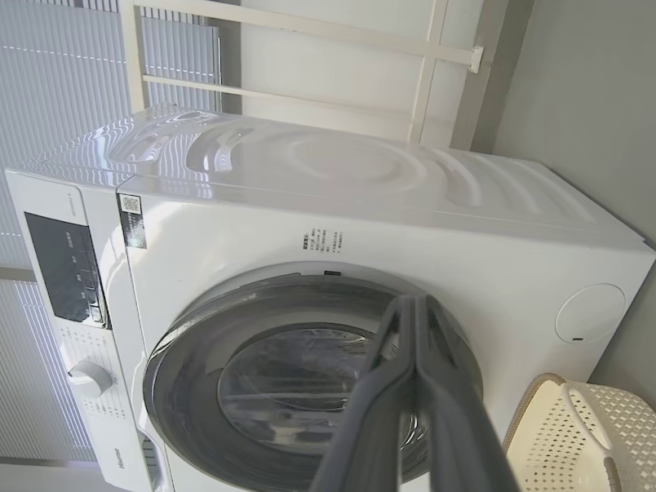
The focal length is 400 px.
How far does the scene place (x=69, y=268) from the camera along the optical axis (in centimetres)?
47.0

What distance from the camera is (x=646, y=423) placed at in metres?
0.38

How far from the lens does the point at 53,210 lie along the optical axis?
43.9cm

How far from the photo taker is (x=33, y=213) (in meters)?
0.44

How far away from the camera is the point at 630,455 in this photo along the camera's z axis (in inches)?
13.69

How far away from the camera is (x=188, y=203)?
1.399 feet
